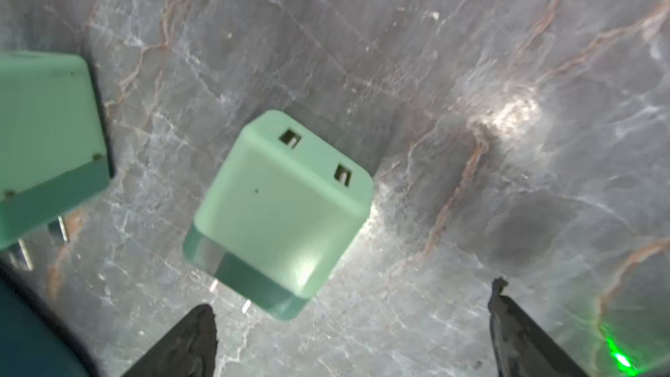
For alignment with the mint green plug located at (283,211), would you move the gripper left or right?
Should be left.

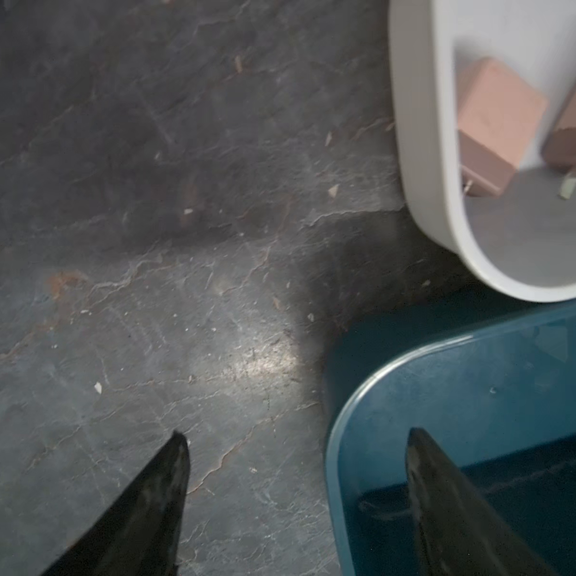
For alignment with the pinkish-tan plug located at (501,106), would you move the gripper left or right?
Should be right.

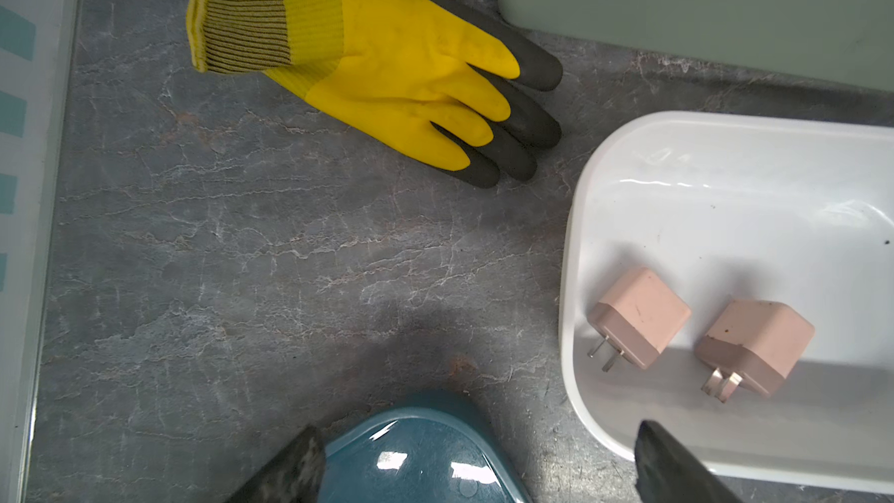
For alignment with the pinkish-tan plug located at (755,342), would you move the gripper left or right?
Should be right.

